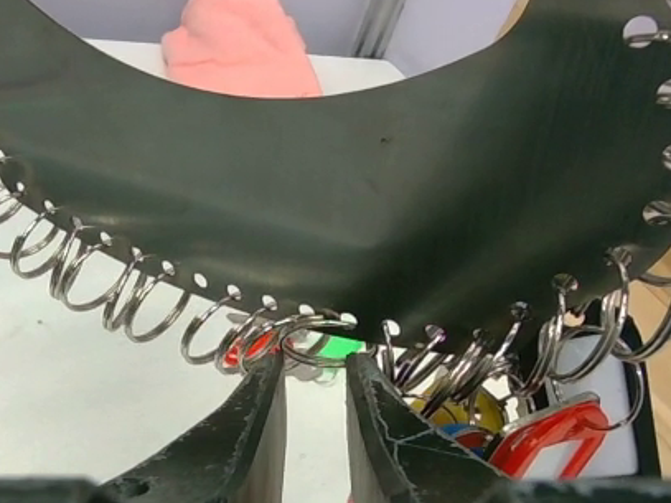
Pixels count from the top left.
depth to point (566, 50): 0.098 m
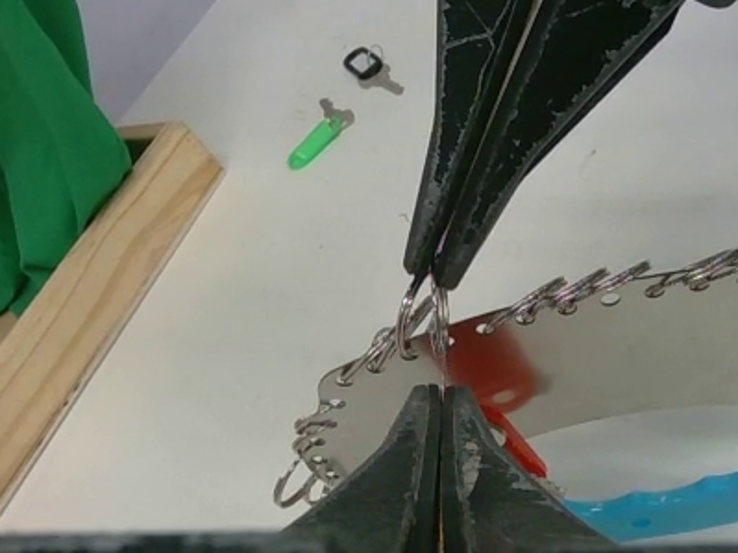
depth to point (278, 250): 0.468 m
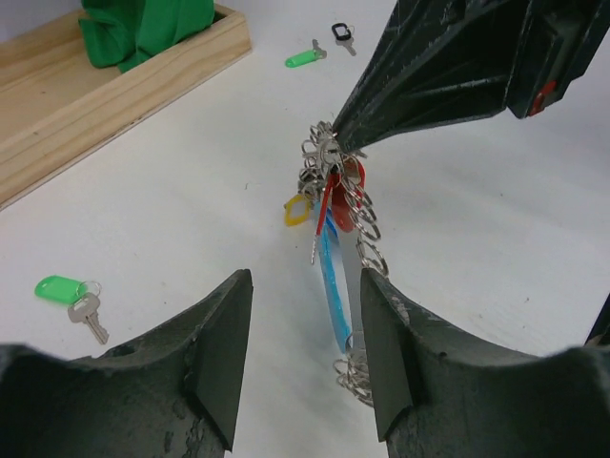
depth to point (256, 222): 0.347 m
